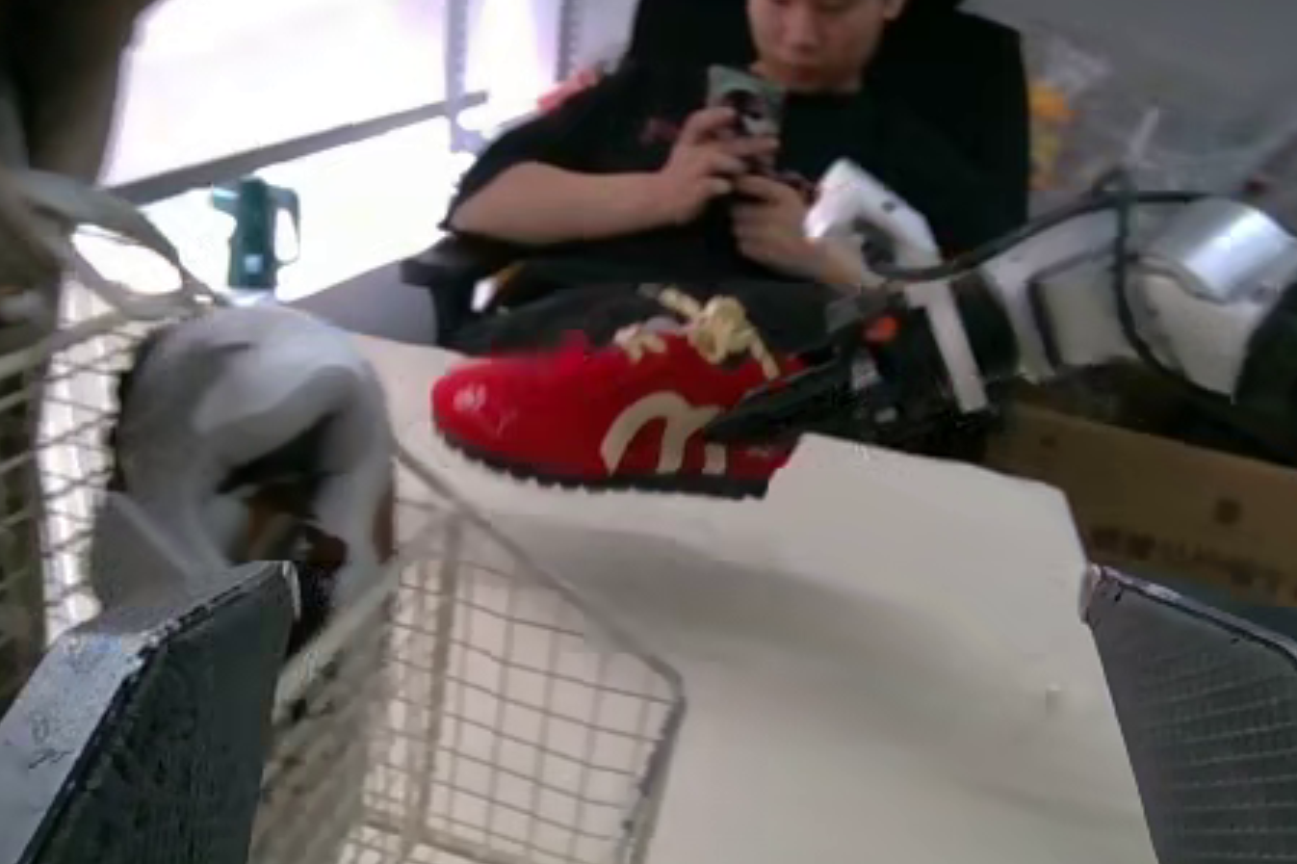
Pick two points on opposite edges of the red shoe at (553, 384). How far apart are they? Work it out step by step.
Real size ≈ 13.4 cm
Opposite edges: (444, 378), (743, 395)
Size in pixels = √((743 − 444)² + (395 − 378)²) = 299 px
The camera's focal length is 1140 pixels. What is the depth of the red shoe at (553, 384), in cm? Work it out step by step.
Depth = focal length × real size ÷ size in pixels = 1140 × 13.4 ÷ 299 = 51.1 cm
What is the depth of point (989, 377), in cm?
47.3
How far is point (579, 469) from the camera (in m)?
0.496
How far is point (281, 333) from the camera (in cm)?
22.7
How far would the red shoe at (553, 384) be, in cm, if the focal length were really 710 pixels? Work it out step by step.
Depth = focal length × real size ÷ size in pixels = 710 × 13.4 ÷ 299 = 31.8 cm
